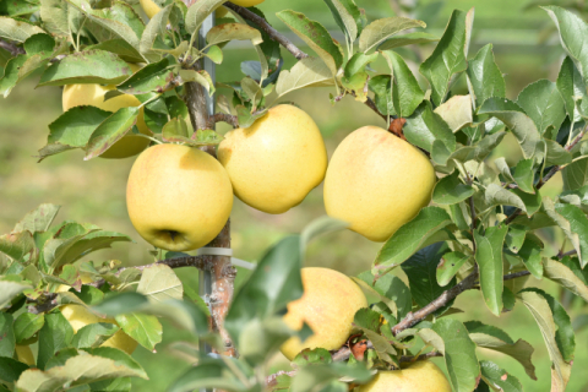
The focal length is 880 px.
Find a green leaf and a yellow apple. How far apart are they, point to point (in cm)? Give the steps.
Green leaf: pixel (265, 292), depth ≈ 46.1 cm
Yellow apple: pixel (377, 183), depth ≈ 65.6 cm
Offset across the image ≈ 9.8 cm
Depth offset = 65.6 - 46.1 = 19.5 cm
Distance = √(offset across the image² + depth offset²) = √(9.8² + 19.5²) = 21.8 cm
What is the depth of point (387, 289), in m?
0.730
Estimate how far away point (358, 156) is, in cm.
67.1
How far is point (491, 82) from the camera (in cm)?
63.5
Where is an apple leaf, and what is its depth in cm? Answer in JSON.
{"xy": [446, 58], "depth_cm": 64.4}
